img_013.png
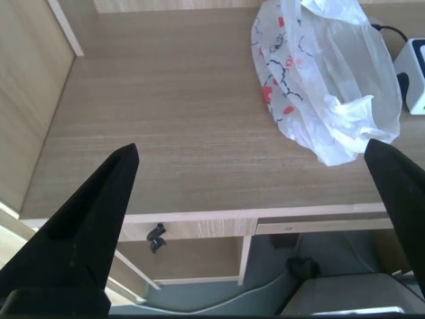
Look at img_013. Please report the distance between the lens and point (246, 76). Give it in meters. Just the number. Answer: 0.522
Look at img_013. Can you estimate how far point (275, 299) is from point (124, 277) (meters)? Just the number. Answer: 0.485
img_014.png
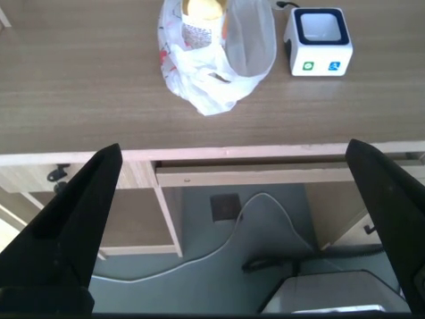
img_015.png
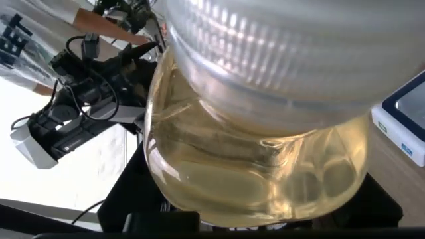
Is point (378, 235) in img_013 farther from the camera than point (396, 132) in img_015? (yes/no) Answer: yes
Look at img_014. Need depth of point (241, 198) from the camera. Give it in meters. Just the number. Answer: 1.150
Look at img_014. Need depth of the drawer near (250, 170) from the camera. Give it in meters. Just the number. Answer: 0.525
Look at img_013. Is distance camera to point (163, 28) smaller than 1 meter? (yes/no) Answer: yes
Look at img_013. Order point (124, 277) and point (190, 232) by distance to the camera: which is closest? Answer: point (190, 232)
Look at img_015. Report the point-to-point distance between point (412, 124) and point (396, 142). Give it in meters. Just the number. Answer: 0.031
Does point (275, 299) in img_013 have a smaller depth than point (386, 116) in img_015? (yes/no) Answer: no
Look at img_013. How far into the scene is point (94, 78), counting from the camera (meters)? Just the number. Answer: 0.527
